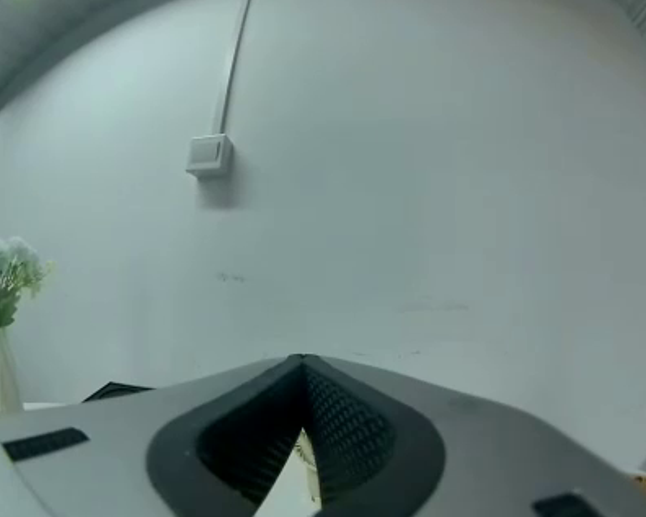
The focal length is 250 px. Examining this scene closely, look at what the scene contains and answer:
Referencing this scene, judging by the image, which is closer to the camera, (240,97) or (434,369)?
(434,369)

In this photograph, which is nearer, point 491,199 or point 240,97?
point 491,199

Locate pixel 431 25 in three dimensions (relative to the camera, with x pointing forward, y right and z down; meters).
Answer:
(0.511, 0.328, -0.661)

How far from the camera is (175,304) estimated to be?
1.637ft

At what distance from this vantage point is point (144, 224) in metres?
0.523

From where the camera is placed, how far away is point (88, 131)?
1.887ft

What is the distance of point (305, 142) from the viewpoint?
50.5 centimetres

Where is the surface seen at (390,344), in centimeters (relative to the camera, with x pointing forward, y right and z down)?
(46.0, 13.1, 16.6)

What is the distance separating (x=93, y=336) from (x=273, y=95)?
80.7 cm

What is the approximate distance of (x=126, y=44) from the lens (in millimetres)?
604

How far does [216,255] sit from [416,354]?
0.457m

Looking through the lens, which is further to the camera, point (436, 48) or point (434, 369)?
point (436, 48)

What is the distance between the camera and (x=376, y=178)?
0.488 m

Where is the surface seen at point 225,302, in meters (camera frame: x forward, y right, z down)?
(0.491, -0.202, 0.094)

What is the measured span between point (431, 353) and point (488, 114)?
1.819 ft

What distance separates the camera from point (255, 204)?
504 millimetres

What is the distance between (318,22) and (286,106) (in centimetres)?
33.3

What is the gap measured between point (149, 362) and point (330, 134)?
68.1cm

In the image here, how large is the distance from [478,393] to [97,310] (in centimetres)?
94.1

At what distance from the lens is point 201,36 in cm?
56.7

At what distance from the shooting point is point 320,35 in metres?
0.530
